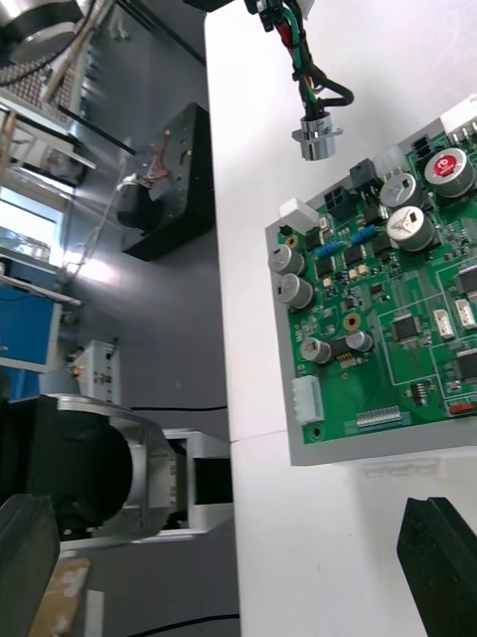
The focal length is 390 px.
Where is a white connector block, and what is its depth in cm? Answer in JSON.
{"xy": [297, 215], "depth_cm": 23.0}
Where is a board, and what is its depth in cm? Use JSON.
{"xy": [401, 379], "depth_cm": 18.1}
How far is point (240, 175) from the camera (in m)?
0.579
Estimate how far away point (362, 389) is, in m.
0.194
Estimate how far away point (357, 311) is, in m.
0.208
